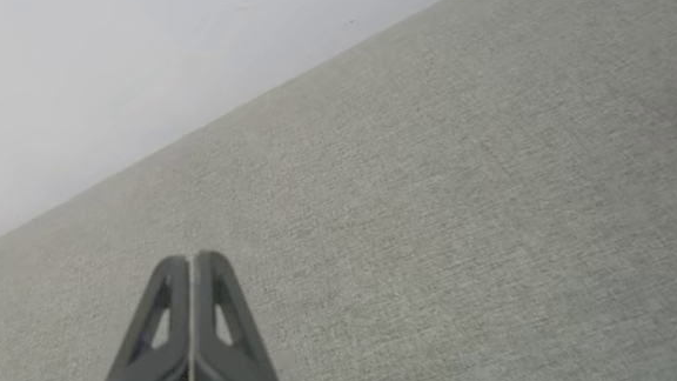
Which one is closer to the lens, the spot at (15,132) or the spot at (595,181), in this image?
spot at (595,181)
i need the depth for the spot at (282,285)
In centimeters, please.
27.3
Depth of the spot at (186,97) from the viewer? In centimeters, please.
62.0
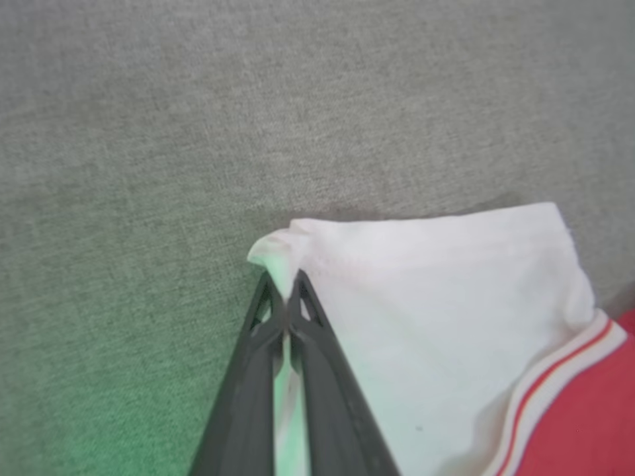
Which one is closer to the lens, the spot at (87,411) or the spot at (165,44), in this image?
spot at (87,411)
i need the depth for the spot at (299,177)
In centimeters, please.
13.5
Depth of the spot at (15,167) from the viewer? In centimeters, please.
10.1
